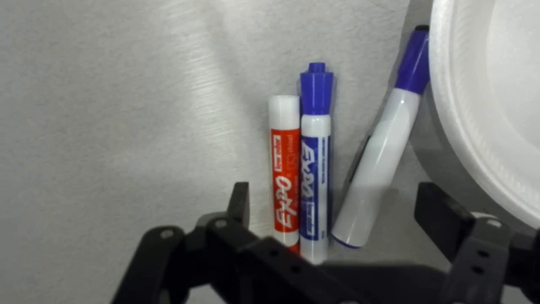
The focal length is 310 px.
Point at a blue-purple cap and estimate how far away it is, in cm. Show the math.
Location: (414, 65)
Endpoints: (409, 91), (428, 26)
Size in the image = √((428 - 409)² + (91 - 26)²) = 68 px
Actual size ≈ 3.3 cm
Depth = focal length × actual size / size in the image = 310 × 3.3 / 68 = 15.0 cm
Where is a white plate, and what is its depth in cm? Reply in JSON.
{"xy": [460, 106], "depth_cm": 15.1}
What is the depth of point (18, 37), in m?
0.200
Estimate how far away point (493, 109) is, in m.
0.168
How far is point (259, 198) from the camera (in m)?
0.206
